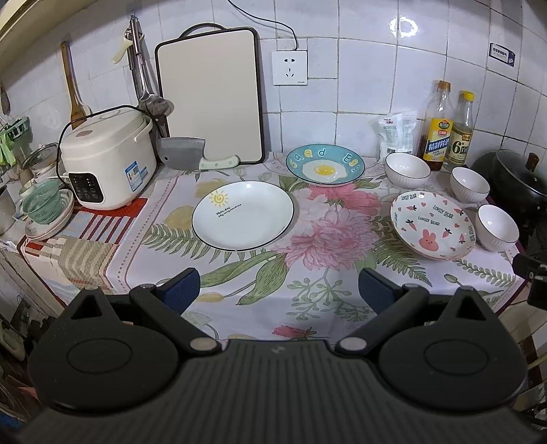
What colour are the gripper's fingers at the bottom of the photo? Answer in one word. Black
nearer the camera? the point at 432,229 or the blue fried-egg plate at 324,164 point at 432,229
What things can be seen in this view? Plates, small white bowls, bottles, cutting board, white appliance, utensils, wall outlet, black gripper
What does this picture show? A black gripper reaches over a kitchen counter covered with a floral cloth, with plates, small bowls, bottles and kitchen items set around it.
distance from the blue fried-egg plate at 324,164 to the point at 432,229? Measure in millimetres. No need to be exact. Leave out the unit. 329
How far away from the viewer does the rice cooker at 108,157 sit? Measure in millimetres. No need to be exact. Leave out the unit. 488
